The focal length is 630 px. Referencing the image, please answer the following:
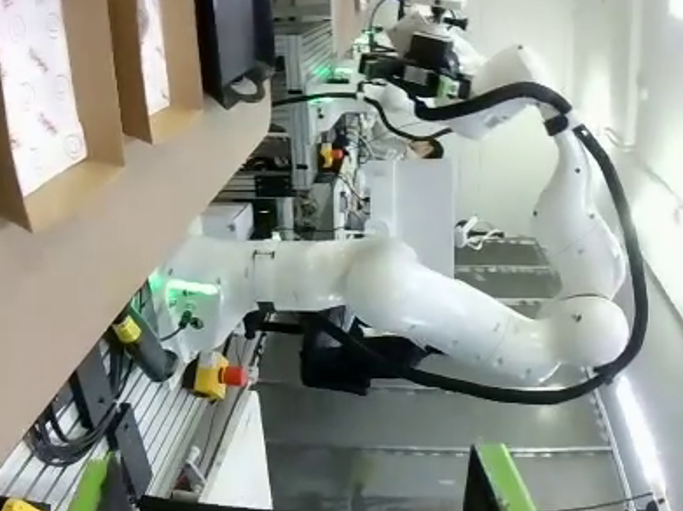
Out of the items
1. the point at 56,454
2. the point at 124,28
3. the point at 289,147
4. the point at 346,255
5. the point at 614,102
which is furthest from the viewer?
the point at 614,102

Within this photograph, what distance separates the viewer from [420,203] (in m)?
2.731

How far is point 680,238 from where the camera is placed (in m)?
3.082

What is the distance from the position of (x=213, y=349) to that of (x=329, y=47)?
1858 millimetres

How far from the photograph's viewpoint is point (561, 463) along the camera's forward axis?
11.887 ft

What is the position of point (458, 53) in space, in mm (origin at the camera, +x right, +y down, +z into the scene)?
(166, -283, 847)

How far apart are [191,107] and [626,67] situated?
4020 millimetres

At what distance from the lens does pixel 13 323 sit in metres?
0.349

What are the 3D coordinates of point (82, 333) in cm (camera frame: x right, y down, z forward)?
(-19.1, 5.9, 43.9)

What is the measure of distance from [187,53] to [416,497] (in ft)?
11.739

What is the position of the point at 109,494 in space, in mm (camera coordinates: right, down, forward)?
(-46, 49, 116)

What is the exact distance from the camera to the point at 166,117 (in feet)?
1.833

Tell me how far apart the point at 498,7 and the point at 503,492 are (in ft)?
14.498

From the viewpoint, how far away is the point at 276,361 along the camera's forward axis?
4272mm

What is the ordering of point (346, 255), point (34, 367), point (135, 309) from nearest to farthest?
point (34, 367)
point (135, 309)
point (346, 255)

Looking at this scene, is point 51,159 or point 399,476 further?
point 399,476

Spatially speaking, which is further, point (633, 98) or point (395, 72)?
point (633, 98)

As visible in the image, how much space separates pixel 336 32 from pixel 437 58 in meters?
1.297

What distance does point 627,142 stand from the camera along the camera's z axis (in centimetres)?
374.2

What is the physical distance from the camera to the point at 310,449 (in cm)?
397.8

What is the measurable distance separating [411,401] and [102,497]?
4.209 m

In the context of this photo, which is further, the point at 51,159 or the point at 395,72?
the point at 395,72

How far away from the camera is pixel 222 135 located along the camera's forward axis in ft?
2.506
